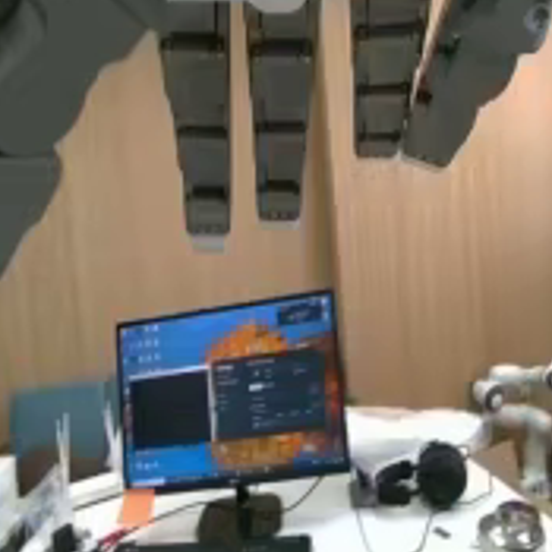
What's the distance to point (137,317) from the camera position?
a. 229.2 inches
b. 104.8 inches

b

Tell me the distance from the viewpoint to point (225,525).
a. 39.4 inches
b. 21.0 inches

a

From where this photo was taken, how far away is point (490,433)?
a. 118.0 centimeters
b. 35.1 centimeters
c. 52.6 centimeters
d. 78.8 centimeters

a

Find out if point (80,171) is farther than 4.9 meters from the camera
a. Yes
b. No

b

